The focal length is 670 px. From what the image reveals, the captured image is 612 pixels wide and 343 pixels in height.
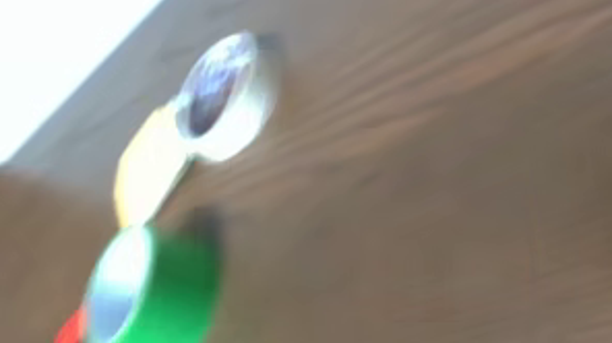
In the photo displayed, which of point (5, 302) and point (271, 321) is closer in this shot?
point (271, 321)

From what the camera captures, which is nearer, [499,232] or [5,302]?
[499,232]

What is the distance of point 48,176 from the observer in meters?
0.859

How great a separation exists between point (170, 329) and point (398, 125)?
0.194m

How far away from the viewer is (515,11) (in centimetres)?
32.2

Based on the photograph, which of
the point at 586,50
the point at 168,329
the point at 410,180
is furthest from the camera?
the point at 168,329

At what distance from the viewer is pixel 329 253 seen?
367 mm

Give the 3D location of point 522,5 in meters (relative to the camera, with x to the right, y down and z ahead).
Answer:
(0.104, -0.080, 0.320)

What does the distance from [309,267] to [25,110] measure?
0.722 metres

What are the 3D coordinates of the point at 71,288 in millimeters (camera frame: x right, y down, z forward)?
(-220, 112, 658)

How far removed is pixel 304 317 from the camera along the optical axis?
0.362 meters

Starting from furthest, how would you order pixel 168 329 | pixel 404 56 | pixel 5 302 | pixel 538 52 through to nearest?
pixel 5 302 → pixel 168 329 → pixel 404 56 → pixel 538 52

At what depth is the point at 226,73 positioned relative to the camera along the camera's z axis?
0.531m

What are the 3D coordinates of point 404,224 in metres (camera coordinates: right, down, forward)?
(0.049, 0.026, 0.328)

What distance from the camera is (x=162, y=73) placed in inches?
26.56

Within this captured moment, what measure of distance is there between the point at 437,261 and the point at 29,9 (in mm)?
691

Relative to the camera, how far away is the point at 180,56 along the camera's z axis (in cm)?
65.1

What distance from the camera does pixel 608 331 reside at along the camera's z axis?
0.733 ft

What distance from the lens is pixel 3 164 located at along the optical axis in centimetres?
107.6

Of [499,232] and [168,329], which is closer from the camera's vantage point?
[499,232]

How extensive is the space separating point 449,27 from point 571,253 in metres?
0.155

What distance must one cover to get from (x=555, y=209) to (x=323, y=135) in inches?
7.14

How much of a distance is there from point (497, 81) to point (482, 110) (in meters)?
0.015
